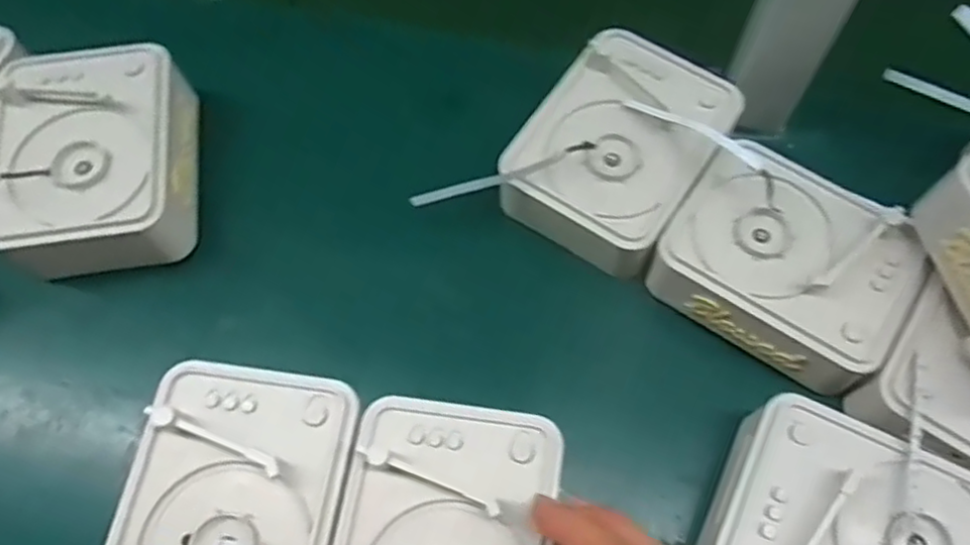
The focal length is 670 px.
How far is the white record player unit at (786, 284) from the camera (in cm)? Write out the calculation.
Opposite edges: (674, 214), (900, 329)
True size ≈ 13.8 cm
Size in pixels = sqrt((900 - 674)^2 + (329 - 214)^2) = 254 px
Depth = focal length * true size / size in pixels = 670 * 13.8 / 254 = 36.4 cm
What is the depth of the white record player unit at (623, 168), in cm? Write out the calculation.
Opposite edges: (673, 53), (552, 241)
True size ≈ 13.3 cm
Size in pixels = sqrt((673 - 552)^2 + (241 - 53)^2) = 224 px
Depth = focal length * true size / size in pixels = 670 * 13.3 / 224 = 39.8 cm
